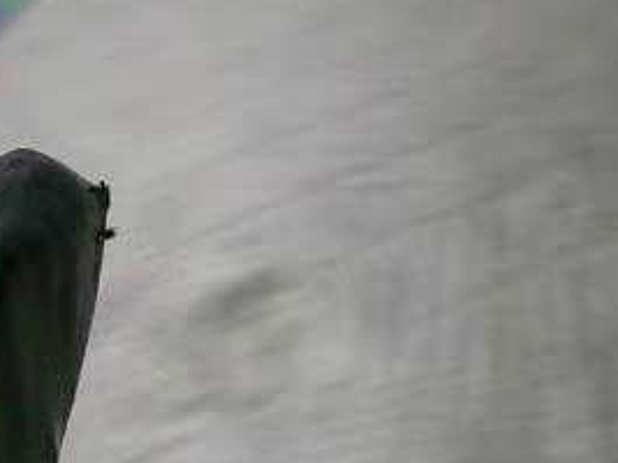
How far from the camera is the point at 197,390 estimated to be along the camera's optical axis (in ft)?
2.041

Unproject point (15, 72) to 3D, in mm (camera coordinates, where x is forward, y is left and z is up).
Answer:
(1013, 315, 170)

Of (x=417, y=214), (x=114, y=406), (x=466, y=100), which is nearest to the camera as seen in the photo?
(x=114, y=406)

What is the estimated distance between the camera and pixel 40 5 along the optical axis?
1.156 meters

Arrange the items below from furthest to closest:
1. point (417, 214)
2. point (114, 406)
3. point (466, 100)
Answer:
point (466, 100) > point (417, 214) > point (114, 406)

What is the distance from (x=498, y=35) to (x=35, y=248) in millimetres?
981

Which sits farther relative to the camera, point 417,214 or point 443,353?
point 417,214

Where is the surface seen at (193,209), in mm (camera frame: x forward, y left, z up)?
(788, 95, 19)

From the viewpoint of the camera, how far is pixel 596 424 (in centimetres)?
57.9

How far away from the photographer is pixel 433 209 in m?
0.766

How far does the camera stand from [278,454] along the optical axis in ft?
1.888

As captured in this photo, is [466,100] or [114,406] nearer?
[114,406]

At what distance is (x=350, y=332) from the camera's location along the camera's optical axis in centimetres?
65.7

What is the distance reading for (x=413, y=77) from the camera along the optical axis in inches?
37.07

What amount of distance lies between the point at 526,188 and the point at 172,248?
293 millimetres

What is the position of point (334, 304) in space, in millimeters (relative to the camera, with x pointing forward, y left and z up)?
(680, -19, -52)

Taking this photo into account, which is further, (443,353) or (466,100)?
(466,100)

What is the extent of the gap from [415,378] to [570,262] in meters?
0.168

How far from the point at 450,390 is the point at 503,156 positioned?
0.930ft

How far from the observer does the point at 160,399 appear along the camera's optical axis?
61.9cm

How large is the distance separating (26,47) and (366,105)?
0.413 metres

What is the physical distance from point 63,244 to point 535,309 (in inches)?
23.83

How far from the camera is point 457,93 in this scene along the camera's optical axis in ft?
2.988
